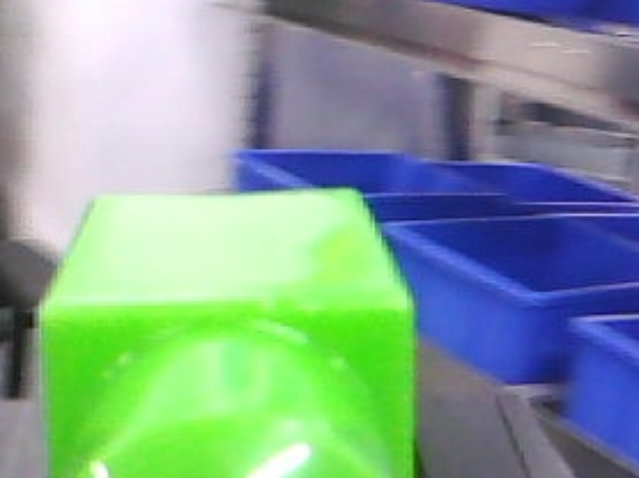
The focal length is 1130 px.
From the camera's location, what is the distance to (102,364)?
8.7 cm

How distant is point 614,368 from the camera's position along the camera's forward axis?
1.337 metres

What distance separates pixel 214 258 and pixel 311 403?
19mm

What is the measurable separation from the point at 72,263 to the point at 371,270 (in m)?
0.025

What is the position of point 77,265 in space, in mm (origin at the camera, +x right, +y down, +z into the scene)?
(-20, 2, 95)

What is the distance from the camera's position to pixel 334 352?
0.291ft

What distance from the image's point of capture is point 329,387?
8.5 cm

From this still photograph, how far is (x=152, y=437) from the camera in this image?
8.0cm

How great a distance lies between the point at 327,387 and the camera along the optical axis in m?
0.085

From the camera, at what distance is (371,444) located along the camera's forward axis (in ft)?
0.274

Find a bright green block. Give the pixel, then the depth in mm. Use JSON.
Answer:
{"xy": [228, 453], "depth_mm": 79}

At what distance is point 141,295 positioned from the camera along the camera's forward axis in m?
0.088

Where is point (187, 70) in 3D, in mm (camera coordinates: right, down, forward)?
(-256, -328, 2176)
